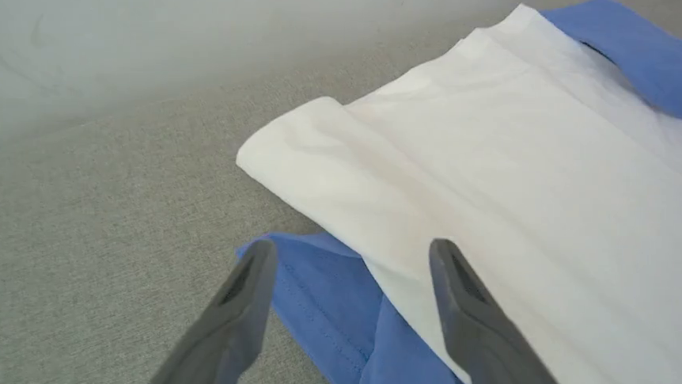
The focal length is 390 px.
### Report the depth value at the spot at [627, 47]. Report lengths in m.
It's roughly 0.292 metres from the lens.

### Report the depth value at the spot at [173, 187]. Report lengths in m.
It's roughly 0.243 metres from the lens.

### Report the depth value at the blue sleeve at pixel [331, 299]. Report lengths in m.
It's roughly 0.199 metres from the lens.

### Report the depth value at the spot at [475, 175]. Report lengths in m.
It's roughly 0.242 metres from the lens.

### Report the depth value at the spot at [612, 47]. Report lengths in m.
It's roughly 0.297 metres from the lens.

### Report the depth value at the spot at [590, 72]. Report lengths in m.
It's roughly 0.300 metres from the lens.

